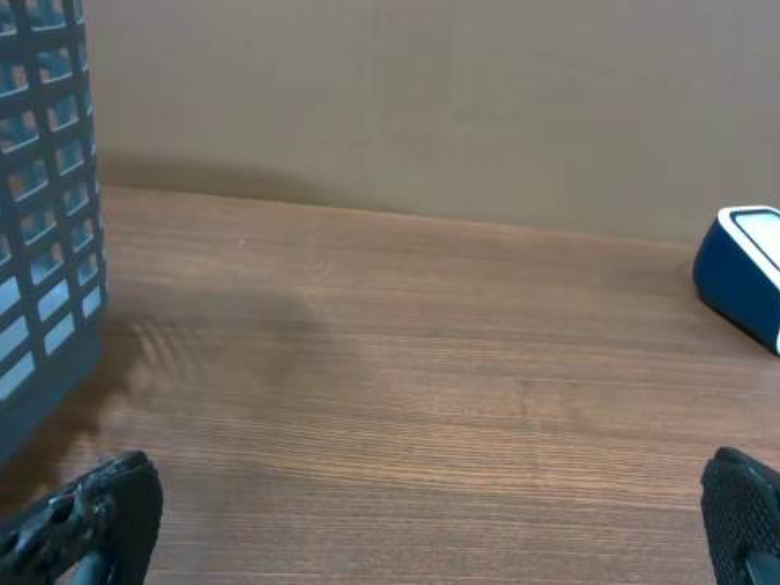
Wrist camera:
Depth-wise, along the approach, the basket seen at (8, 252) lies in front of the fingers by 15.0 cm.
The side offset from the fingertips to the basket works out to 19.5 cm left.
